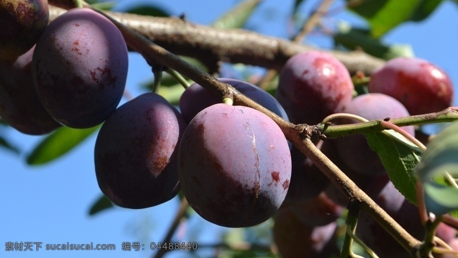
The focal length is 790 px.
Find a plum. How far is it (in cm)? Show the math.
Position in the image: (233, 166)
Edges: (218, 103), (249, 226)
Apparent span = √((249 − 218)² + (226 − 103)²) = 127 px
Physical span ≈ 4.5 cm
Distance = focal length × physical span ÷ apparent span = 790 × 4.5 ÷ 127 = 28.0 cm
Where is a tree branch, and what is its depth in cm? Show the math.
Position in the image: (285, 126)
Edges: (83, 3), (420, 243)
Apparent span = √((420 − 83)² + (243 − 3)²) = 414 px
Physical span ≈ 15.0 cm
Distance = focal length × physical span ÷ apparent span = 790 × 15.0 ÷ 414 = 28.6 cm
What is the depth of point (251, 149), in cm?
27.9
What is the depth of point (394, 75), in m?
0.40
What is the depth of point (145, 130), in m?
0.30
